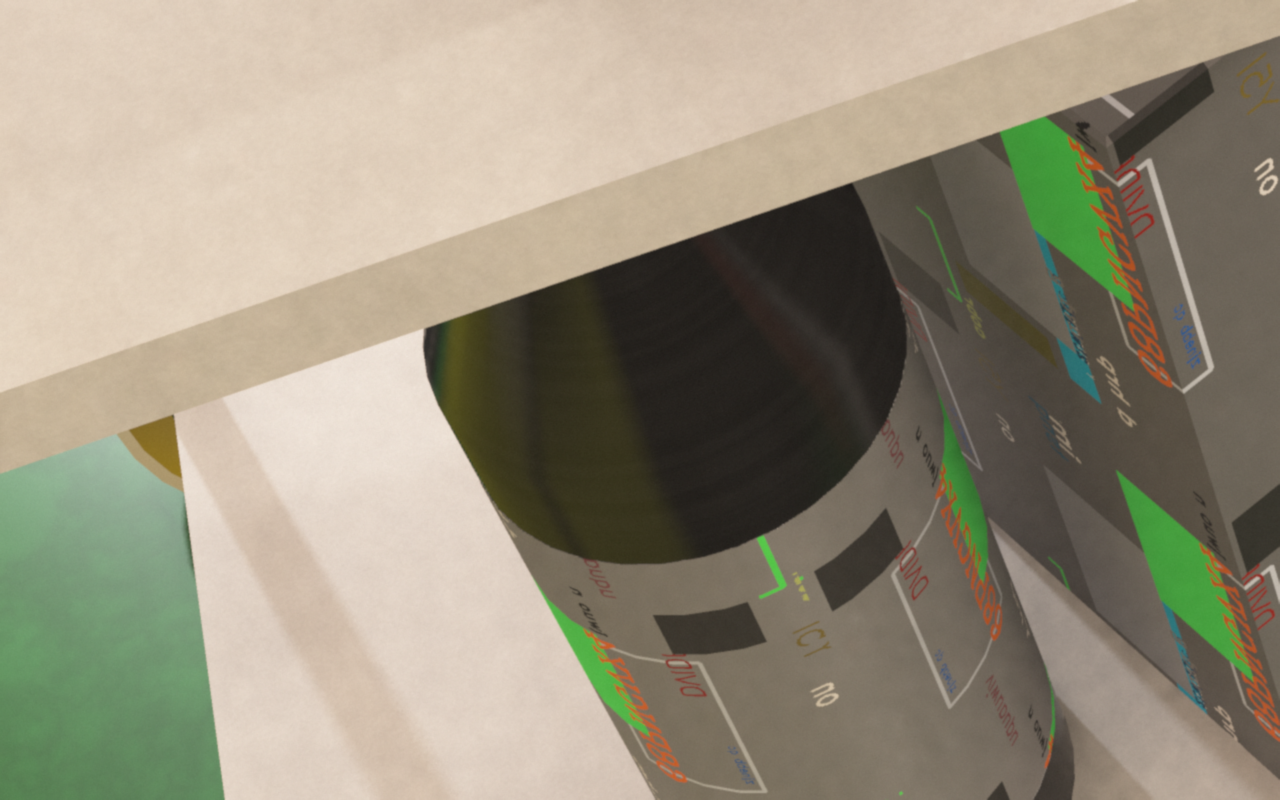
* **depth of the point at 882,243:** 60 centimeters
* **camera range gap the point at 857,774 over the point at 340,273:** 12 centimeters
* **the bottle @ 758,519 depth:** 52 centimeters
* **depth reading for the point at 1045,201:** 52 centimeters
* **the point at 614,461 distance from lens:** 51 centimeters
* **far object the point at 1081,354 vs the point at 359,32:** the point at 1081,354
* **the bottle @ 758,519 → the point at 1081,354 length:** 6 centimeters
